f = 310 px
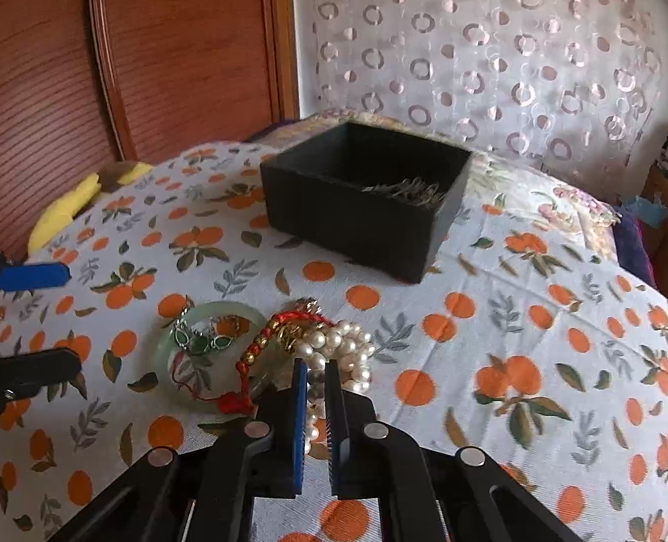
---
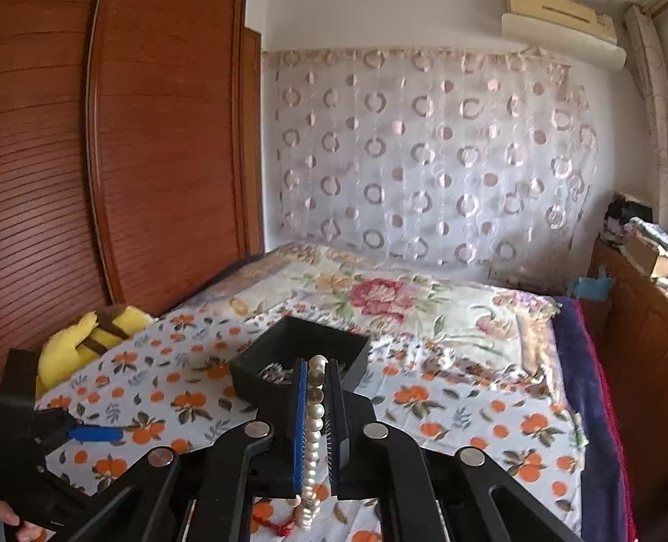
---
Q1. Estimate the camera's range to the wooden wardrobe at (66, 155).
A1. 0.601 metres.

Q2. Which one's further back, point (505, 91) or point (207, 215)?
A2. Point (505, 91).

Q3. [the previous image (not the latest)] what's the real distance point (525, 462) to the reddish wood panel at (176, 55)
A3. 1.118 metres.

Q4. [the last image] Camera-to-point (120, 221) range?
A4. 0.813 metres.

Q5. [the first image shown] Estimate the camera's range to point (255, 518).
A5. 0.097 metres.

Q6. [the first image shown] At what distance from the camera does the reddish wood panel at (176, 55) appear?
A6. 0.691 metres.

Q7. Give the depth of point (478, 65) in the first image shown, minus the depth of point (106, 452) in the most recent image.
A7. 1.156 metres.

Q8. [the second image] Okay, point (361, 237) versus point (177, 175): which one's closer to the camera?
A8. Point (177, 175).

